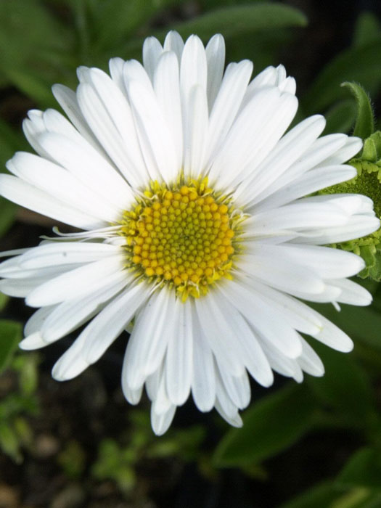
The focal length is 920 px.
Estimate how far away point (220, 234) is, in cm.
11.6
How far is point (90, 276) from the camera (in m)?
0.106
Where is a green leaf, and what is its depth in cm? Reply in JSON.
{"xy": [268, 427], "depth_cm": 14.2}
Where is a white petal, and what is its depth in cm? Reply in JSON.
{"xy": [60, 185], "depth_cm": 10.5}
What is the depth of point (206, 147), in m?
0.112
